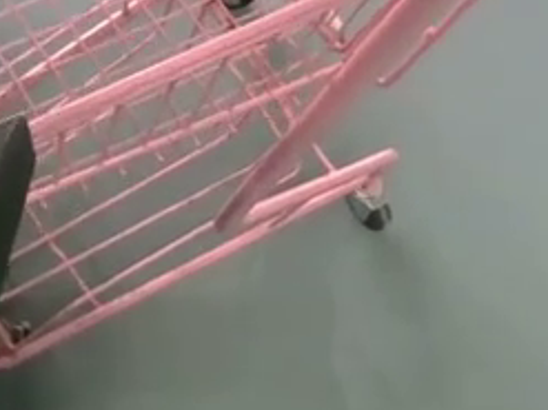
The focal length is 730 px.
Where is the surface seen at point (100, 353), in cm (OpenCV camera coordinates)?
(-23.1, 19.6, 96.1)

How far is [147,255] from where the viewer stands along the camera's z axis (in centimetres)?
97.3

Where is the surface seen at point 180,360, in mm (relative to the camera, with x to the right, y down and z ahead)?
(-127, 207, 976)

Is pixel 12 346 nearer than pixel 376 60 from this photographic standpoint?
No

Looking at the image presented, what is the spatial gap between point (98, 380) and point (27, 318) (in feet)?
0.408

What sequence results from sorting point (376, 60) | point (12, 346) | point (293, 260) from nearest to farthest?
1. point (376, 60)
2. point (12, 346)
3. point (293, 260)

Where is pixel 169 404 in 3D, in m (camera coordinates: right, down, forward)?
(-0.140, 0.262, 0.964)

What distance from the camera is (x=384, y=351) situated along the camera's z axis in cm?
103.3

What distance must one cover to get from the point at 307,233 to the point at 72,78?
397 mm

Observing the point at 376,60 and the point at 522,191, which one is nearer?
the point at 376,60

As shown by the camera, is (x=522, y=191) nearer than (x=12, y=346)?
No

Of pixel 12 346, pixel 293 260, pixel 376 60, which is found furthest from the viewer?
pixel 293 260

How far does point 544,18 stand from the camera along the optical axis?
48.54 inches

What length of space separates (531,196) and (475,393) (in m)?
0.317

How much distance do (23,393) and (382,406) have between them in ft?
1.567

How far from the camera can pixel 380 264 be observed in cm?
107.0

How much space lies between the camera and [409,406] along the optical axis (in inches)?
40.21

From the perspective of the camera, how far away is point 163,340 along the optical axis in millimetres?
978

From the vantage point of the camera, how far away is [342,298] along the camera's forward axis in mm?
1044

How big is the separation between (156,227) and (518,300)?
1.777ft

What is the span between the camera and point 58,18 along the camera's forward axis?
102.6 cm

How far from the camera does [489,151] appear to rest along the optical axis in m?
1.148

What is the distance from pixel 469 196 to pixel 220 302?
0.416m
